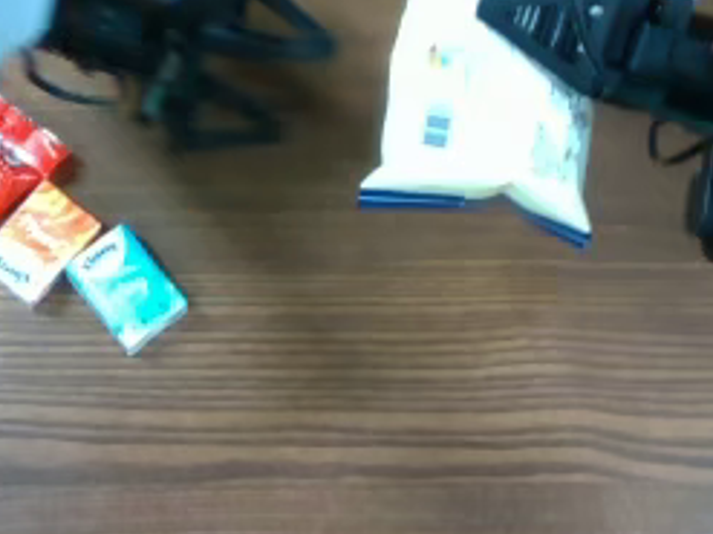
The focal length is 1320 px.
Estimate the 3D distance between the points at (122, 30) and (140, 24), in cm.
1.1
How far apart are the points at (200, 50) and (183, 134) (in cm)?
10.1
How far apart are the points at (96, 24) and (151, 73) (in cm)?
4.5
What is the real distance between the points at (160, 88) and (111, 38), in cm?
4.2
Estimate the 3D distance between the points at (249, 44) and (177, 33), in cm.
4.2
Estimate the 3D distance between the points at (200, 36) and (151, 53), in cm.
3.8
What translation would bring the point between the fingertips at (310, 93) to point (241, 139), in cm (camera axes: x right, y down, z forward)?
-4.2, 2.8, 2.7
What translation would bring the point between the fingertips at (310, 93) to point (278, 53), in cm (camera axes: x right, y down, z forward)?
-2.4, -2.0, -6.0
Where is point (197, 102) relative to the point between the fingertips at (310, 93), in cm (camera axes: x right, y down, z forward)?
-7.0, 0.3, 3.6
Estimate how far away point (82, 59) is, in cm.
79.7
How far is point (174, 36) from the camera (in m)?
0.76
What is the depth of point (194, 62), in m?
0.77
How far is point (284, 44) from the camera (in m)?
0.77
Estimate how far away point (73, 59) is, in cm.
80.3
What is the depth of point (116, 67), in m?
0.80
